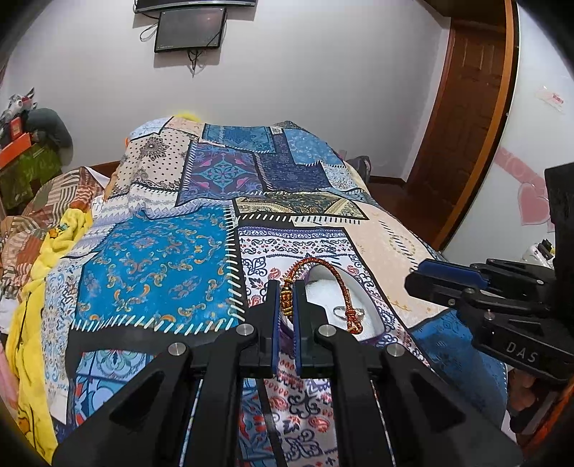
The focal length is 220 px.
Input: Q: distance between the spot at column 220, row 169 and the spot at column 161, row 110? (in cm) A rough figure will do.
Output: 101 centimeters
Input: Straight-line distance, the spot at column 319, row 318 to the spot at column 146, row 202? (in cm) A rough figure will do.
Output: 44 centimeters
Input: How far back from the lens is the spot at column 319, row 318? (in cm) A rough figure will do.
Output: 9 centimeters
